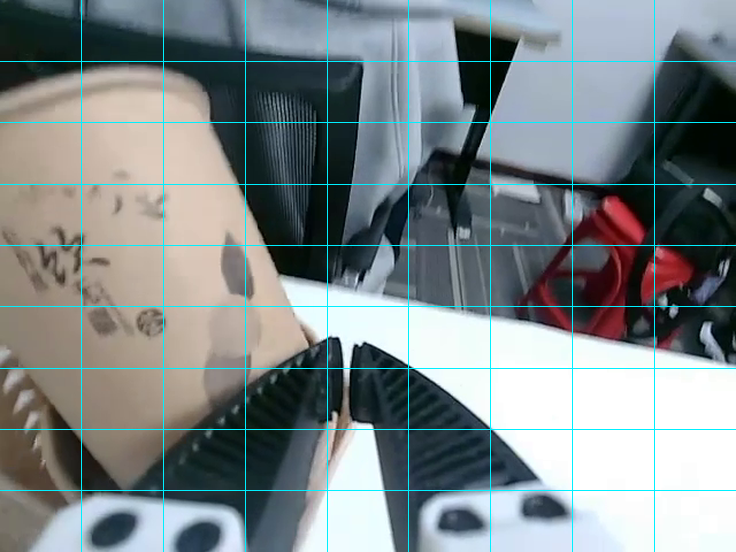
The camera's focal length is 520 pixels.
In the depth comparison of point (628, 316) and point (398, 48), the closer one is point (398, 48).
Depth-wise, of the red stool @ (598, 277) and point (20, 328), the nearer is point (20, 328).
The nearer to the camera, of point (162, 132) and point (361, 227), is point (162, 132).
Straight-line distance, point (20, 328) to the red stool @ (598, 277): 1.41 m.
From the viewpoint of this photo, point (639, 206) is 1.18 m away.
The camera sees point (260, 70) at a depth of 0.33 m.
